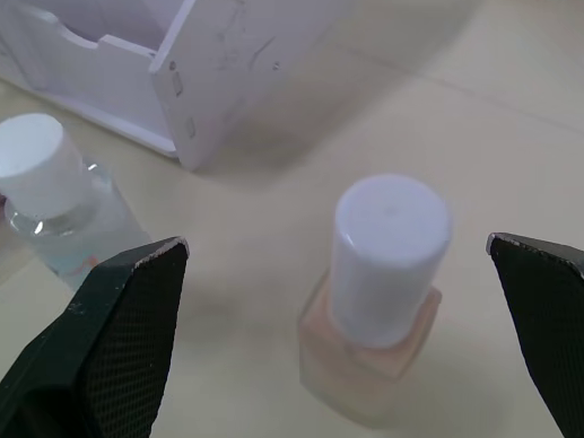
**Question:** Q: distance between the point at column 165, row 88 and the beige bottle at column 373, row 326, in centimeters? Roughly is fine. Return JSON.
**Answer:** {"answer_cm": 14}

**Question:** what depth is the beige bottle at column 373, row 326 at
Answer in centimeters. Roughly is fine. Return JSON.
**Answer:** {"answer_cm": 11}

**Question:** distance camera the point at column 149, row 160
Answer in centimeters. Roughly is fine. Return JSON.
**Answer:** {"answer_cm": 24}

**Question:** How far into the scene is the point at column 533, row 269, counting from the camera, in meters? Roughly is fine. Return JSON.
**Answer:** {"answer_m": 0.09}

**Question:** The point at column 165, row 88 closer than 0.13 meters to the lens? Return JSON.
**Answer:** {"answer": false}

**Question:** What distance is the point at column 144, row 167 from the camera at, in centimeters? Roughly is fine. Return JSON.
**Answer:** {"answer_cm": 24}

